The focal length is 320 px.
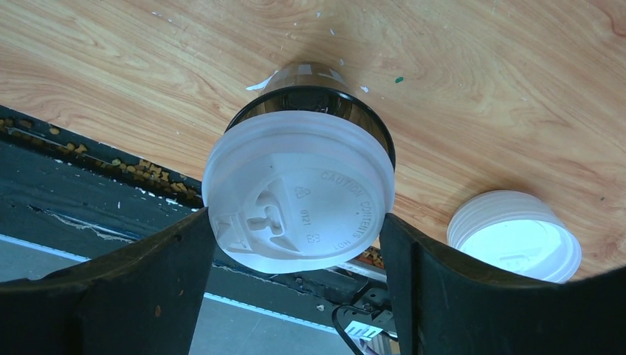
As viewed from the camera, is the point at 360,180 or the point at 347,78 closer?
the point at 360,180

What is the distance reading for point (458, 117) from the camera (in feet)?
0.807

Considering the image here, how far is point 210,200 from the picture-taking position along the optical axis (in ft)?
0.418

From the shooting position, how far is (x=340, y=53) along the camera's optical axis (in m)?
0.218

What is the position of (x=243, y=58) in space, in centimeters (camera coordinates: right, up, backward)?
(-4.6, 8.1, -22.0)

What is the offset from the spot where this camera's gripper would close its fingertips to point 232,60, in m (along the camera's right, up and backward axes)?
(-0.048, 0.099, -0.072)

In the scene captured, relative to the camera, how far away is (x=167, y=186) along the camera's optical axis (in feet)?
0.997

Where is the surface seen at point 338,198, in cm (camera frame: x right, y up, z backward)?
(1.1, -0.9, -12.6)

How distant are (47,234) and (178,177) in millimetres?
148

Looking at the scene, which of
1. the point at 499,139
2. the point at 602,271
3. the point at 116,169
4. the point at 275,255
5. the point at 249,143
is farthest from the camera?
the point at 602,271

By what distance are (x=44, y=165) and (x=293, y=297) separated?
0.280 m

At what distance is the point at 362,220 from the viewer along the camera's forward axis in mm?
134

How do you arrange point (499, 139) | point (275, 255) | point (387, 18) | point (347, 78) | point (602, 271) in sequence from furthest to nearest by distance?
point (602, 271) → point (499, 139) → point (347, 78) → point (387, 18) → point (275, 255)

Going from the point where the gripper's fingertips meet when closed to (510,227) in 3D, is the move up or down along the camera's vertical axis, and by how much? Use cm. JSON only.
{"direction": "down", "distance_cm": 2.3}

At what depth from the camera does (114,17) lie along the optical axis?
0.205 m

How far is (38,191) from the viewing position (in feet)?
0.938

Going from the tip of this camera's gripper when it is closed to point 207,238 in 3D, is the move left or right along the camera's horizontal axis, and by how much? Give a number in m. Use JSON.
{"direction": "left", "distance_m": 0.037}

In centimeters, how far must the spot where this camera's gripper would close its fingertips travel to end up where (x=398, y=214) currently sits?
18.0

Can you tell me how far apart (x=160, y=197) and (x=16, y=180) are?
124 mm

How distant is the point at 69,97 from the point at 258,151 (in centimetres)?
20.8

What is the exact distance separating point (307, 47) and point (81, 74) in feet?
0.539

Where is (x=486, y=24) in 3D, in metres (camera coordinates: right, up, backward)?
(0.116, 0.100, -0.207)

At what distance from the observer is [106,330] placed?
68 mm

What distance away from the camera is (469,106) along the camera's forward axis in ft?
0.788

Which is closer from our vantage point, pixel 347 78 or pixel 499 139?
pixel 347 78

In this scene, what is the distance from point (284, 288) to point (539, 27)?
330mm

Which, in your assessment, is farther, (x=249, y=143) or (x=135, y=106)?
(x=135, y=106)
